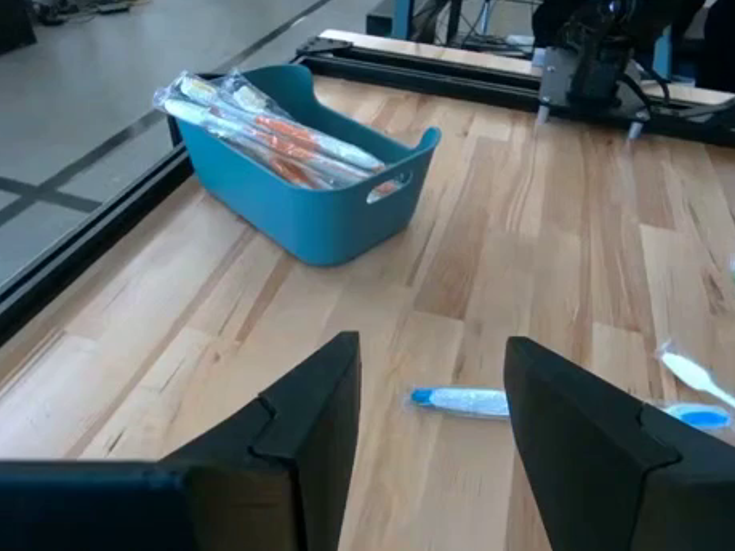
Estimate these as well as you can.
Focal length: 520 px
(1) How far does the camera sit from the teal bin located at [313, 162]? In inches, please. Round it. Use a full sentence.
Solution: The teal bin located at [313, 162] appears at a camera distance of 16 inches.
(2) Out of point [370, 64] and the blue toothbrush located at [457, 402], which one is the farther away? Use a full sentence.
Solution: Of point [370, 64] and the blue toothbrush located at [457, 402], the one farther from the camera is point [370, 64].
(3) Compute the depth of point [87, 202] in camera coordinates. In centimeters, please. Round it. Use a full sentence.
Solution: From the viewpoint of this photo, point [87, 202] is 190 centimeters away.
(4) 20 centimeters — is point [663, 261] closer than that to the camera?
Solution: nope
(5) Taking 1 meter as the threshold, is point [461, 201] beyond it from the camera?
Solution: nope
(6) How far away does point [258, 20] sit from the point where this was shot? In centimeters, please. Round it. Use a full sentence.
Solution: Point [258, 20] appears at a camera distance of 359 centimeters.
